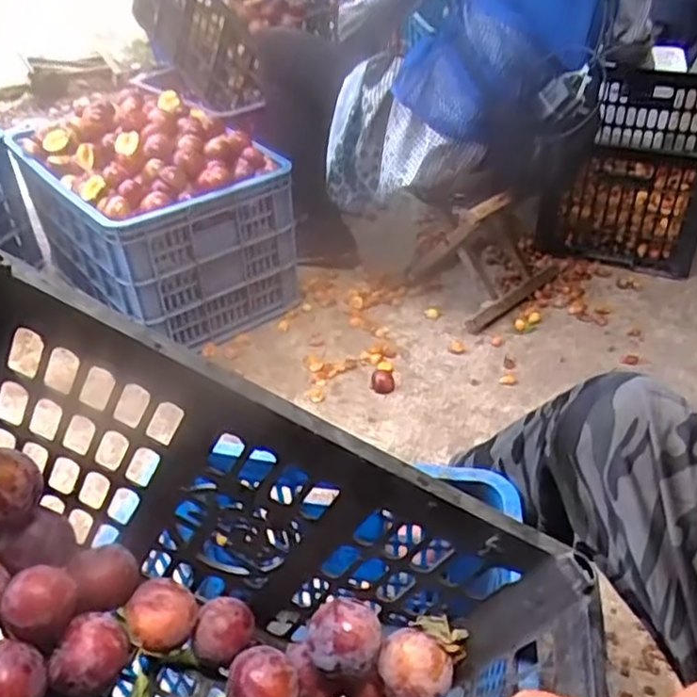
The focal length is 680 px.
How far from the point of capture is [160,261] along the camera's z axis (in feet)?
4.018

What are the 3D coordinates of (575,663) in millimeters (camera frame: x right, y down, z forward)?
(152, 211, 447)

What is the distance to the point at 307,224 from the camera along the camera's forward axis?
169.4 cm

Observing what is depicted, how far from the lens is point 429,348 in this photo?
53.96 inches

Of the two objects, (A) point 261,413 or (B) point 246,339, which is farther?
(B) point 246,339

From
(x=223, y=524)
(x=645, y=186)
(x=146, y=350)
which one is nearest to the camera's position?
(x=146, y=350)

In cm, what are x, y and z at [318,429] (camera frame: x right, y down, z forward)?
(-2.0, 5.5, 46.6)

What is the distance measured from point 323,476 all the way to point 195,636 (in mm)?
201

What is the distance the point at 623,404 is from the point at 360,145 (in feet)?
2.948

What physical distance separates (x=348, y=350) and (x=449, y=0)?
0.650 meters

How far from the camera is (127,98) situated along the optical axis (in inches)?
56.15

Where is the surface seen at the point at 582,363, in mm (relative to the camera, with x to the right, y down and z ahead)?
(469, 30, 1356)

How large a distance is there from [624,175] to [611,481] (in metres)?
1.355

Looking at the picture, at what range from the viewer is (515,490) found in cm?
65.6

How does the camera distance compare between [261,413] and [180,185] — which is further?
[180,185]

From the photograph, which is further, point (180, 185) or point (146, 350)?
point (180, 185)

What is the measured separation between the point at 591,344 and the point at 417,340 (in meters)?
0.363

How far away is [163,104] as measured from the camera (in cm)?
139.5

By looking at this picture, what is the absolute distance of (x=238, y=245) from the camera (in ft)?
4.300

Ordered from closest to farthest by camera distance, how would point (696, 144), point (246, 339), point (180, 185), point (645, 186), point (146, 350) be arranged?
point (146, 350), point (180, 185), point (246, 339), point (645, 186), point (696, 144)

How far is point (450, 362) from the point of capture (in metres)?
1.332

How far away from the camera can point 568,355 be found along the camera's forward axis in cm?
136.4

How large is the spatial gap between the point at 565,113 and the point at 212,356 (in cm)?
80.3
